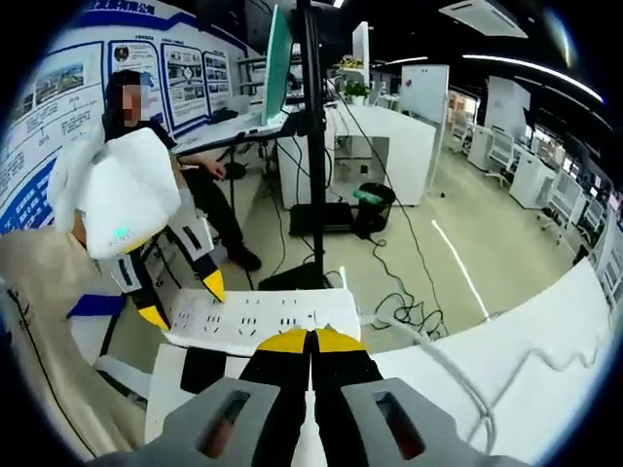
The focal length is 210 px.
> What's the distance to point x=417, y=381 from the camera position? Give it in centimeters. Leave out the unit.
14.2
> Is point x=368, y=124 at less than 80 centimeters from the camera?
Nope
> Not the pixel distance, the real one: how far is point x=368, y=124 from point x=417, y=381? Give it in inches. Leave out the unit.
58.8
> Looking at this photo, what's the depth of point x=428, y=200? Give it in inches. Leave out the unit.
70.3
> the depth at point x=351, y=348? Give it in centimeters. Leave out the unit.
8.2
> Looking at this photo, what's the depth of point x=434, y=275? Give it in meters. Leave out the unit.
1.121
